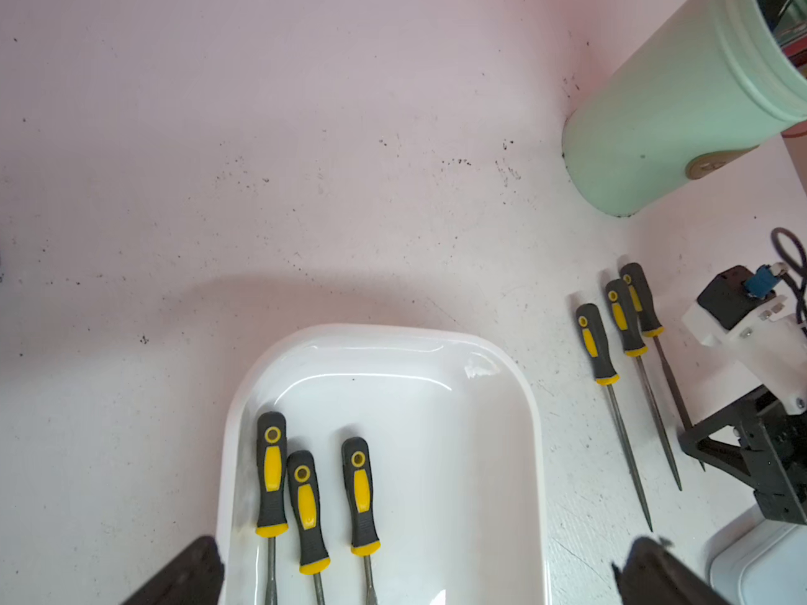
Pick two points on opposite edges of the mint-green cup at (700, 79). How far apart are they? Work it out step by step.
Physical size ≈ 9.8 cm
Opposite edges: (668, 20), (741, 153)
Size in pixels = √((741 - 668)² + (153 - 20)²) = 152 px
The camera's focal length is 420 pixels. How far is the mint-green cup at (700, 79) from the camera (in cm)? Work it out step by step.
Distance = focal length × physical size / size in pixels = 420 × 9.8 / 152 = 27.1 cm
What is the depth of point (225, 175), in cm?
26.7
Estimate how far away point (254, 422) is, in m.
0.242
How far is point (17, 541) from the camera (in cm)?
19.9
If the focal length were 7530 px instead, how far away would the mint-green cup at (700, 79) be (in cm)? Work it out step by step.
Distance = focal length × physical size / size in pixels = 7530 × 9.8 / 152 = 485.5 cm
